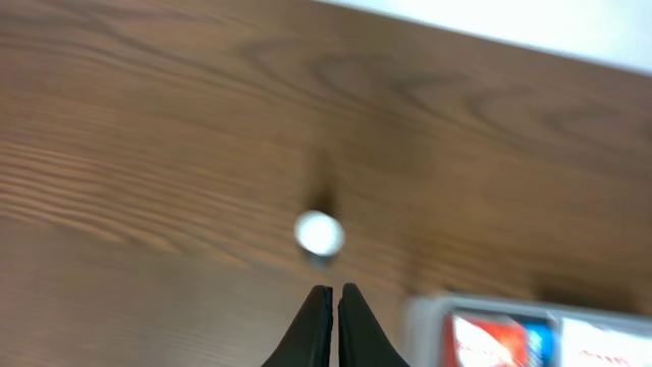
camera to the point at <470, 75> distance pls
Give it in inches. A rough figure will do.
17 inches.

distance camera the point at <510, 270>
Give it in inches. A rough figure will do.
14 inches.

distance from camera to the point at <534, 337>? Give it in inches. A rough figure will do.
12 inches.

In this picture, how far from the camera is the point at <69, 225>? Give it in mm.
346 millimetres.

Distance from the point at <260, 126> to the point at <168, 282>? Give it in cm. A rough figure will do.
19 centimetres.

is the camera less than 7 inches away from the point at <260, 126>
No.

